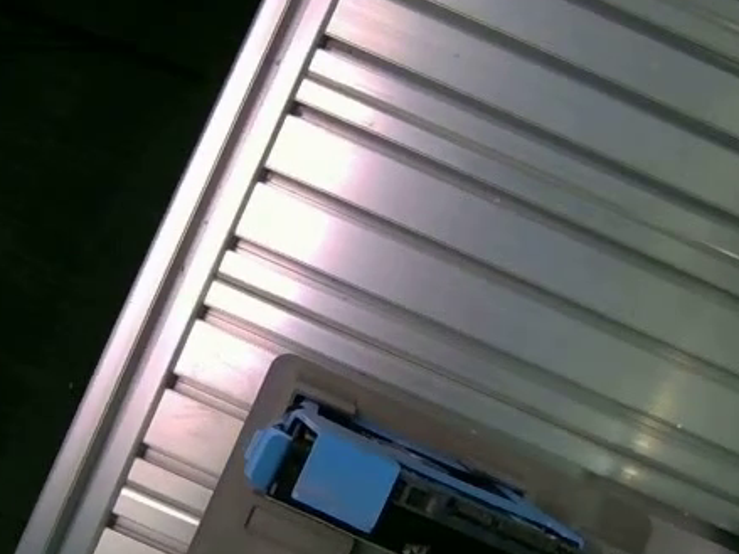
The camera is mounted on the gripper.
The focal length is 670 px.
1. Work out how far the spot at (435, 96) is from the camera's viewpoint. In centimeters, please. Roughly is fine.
Roughly 37 cm from the viewpoint.
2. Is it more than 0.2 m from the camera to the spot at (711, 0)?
yes
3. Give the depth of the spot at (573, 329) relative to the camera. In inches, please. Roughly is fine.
14 in or so.
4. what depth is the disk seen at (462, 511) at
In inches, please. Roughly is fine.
I'd say 8 in.
